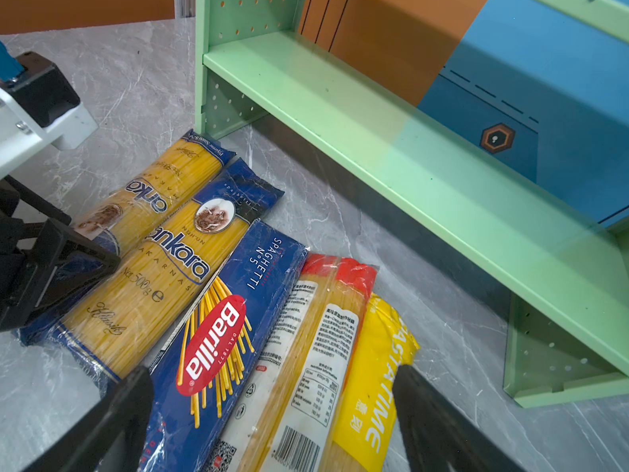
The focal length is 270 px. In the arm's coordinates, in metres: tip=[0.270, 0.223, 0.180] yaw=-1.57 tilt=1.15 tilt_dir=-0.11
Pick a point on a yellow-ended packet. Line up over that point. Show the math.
Yellow-ended packet: at (388, 346)
Where the gripper would land: (229, 418)
Error right in the image: about 0.152 m
Error up in the image: about 0.057 m
Image right, in the arm's axes = (cos(yaw), sin(yaw)) = (cos(-1.57), sin(-1.57)) = (0.001, -1.000)
Image up, in the arm's axes = (-sin(yaw), cos(yaw)) = (1.000, 0.001)
Move = error right * image right + error up * image up = 0.152 * (0.001, -1.000) + 0.057 * (1.000, 0.001) = (0.057, -0.152) m
Goal = tip + move = (0.270, 0.223) + (0.057, -0.152) = (0.327, 0.071) m
Distance to move = sqrt(0.057^2 + (-0.152)^2) = 0.162 m
Lined up already (within 0.02 m)? 0.162 >= 0.02, so no
